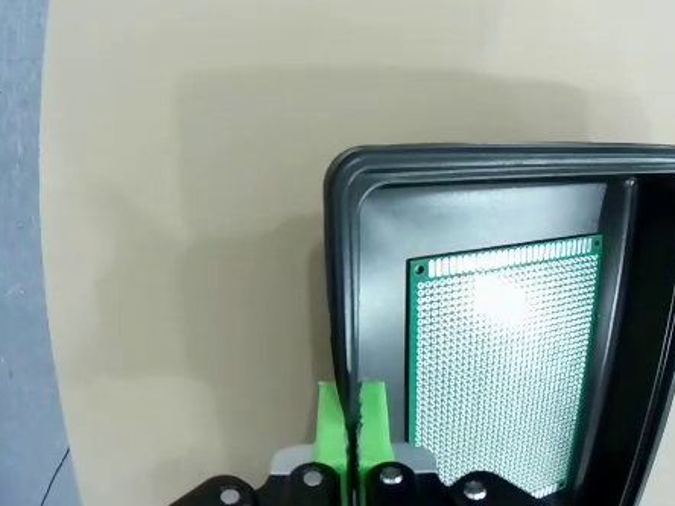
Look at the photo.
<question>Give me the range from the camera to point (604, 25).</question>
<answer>Roughly 0.181 metres.</answer>
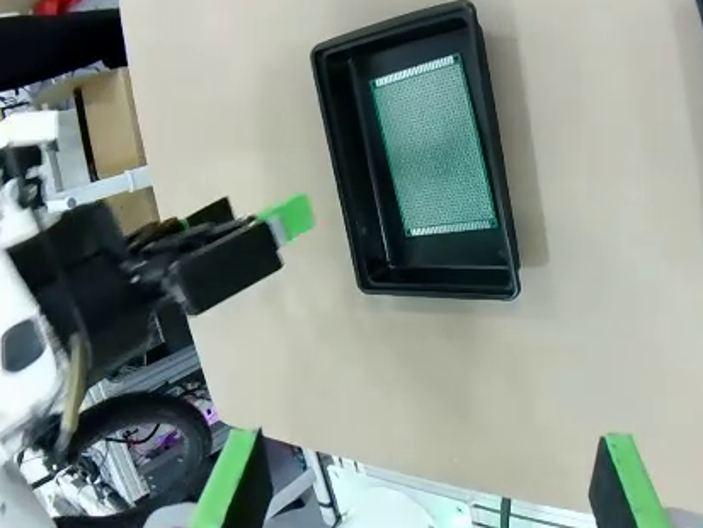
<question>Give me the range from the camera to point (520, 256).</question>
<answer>Roughly 0.399 metres.</answer>
